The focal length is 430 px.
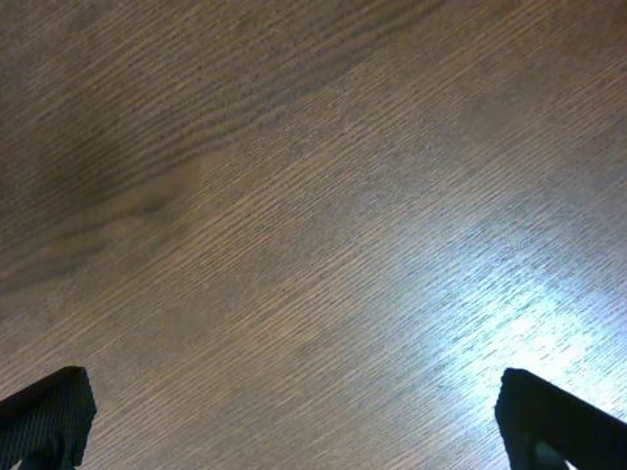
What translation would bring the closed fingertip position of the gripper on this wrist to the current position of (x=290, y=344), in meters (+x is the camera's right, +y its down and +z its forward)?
(-0.006, 0.020, 0.119)

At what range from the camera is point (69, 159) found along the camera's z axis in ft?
0.636

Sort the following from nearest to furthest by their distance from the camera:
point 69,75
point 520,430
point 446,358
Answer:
point 520,430
point 69,75
point 446,358

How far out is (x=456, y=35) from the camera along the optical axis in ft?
0.691

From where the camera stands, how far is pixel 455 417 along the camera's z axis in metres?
0.227

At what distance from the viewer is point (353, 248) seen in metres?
0.213

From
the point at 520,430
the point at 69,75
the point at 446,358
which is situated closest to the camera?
the point at 520,430

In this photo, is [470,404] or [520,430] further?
[470,404]

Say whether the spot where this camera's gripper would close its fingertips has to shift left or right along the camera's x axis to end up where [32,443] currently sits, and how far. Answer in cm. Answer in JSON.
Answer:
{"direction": "left", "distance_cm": 4.5}

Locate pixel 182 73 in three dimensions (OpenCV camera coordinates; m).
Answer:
(-0.062, -0.076, 0.197)

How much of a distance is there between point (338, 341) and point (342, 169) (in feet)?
0.284

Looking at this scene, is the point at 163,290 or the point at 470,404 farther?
the point at 470,404

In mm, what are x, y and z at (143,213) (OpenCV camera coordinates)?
(-82, -10, 200)

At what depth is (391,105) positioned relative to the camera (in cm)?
20.9

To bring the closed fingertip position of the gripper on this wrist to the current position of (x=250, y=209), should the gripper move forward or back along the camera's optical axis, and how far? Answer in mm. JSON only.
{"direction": "forward", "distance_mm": 111}

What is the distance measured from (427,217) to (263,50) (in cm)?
11.5

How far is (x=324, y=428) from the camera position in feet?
0.719

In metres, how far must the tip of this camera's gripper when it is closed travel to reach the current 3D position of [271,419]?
0.136

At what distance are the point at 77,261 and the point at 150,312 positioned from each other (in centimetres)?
4.3

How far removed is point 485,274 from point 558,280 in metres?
0.040

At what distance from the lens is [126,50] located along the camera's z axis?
0.193m

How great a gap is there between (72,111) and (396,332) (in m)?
0.191

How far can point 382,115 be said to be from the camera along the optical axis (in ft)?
0.687

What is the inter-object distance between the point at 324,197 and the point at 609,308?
6.44 inches

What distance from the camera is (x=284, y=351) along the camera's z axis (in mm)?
213

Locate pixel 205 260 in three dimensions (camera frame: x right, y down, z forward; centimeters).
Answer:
(-5.3, 1.2, 20.5)

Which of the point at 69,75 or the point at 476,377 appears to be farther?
the point at 476,377
